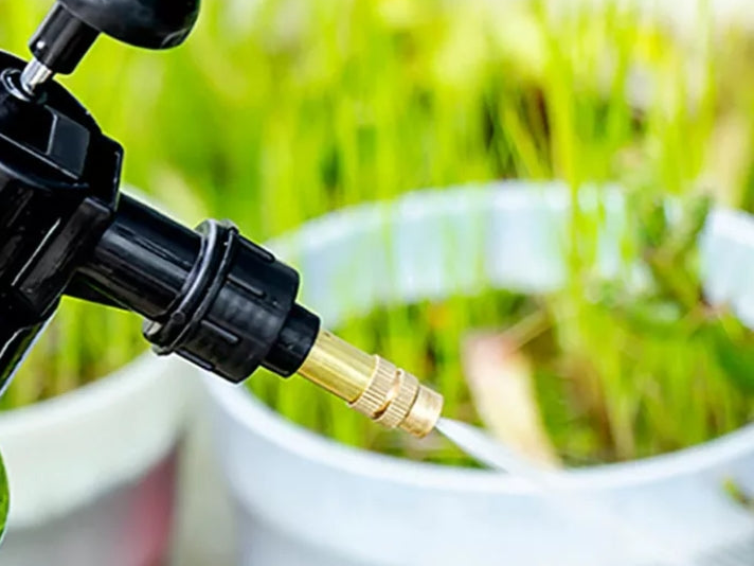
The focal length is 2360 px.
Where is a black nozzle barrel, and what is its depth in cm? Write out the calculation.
Pixel: (202, 293)
Edge pixels: (99, 242), (310, 348)
Apparent size = √((310 − 99)² + (348 − 242)²) = 236 px
Actual size ≈ 4.8 cm
Depth = focal length × actual size / apparent size = 2360 × 4.8 / 236 = 48.0 cm
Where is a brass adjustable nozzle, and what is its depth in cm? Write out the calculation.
Pixel: (372, 386)
Edge pixels: (309, 351), (436, 421)
Apparent size = √((436 − 309)² + (421 − 351)²) = 145 px
Actual size ≈ 3.0 cm
Depth = focal length × actual size / apparent size = 2360 × 3.0 / 145 = 48.8 cm
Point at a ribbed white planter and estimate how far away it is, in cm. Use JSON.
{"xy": [92, 553], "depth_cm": 86.2}
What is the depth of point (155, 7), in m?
0.44
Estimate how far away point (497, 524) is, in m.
0.73
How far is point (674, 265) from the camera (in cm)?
78.9
